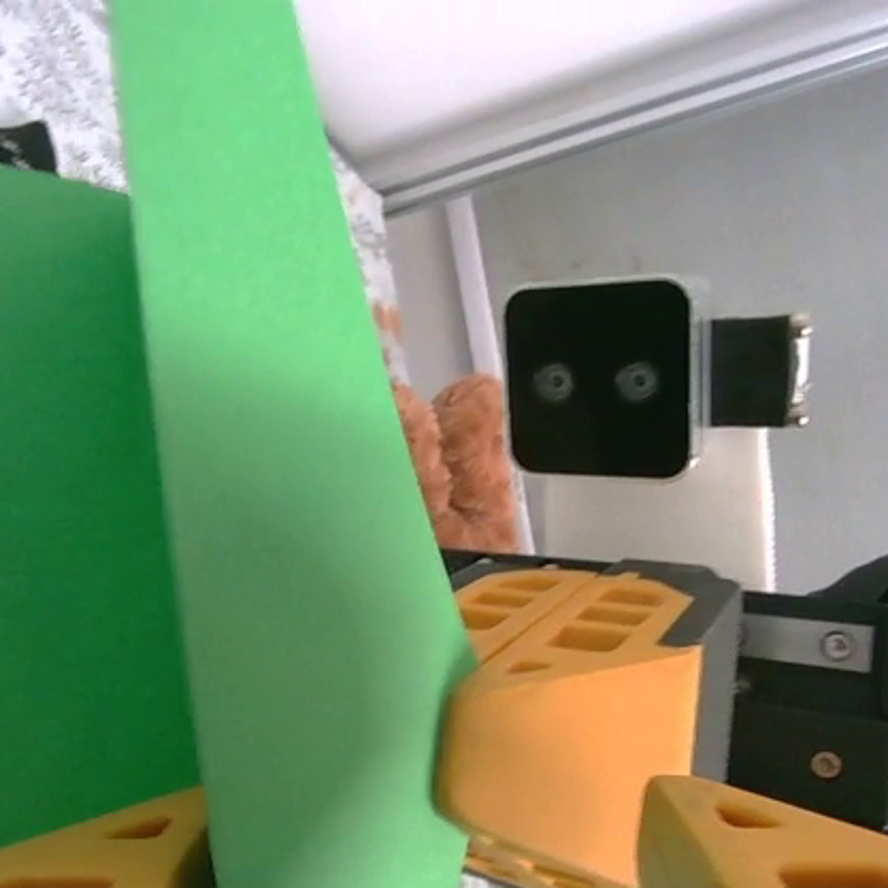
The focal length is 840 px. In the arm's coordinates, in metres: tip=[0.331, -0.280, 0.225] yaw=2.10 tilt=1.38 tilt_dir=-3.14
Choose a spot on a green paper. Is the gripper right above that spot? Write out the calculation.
Green paper: pixel (322, 629)
Going straight down, the gripper lands at: (405, 827)
Gap right in the image ~ -0.024 m
Gap up in the image ~ 0.014 m
Image right, in the arm's axes = (cos(yaw), sin(yaw)) = (cos(2.10), sin(2.10)) = (-0.505, 0.863)
Image up, in the arm's axes = (-sin(yaw), cos(yaw)) = (-0.863, -0.505)
Move = gap right * image right + gap up * image up = -0.024 * (-0.505, 0.863) + 0.014 * (-0.863, -0.505) = (0.000, -0.028) m
Goal = tip + move = (0.331, -0.280) + (0.000, -0.028) = (0.331, -0.308) m
Length of the move = sqrt(0.000**2 + (-0.028)**2) = 0.028 m
Lined up (within 0.02 m)? 0.028 >= 0.02, so no
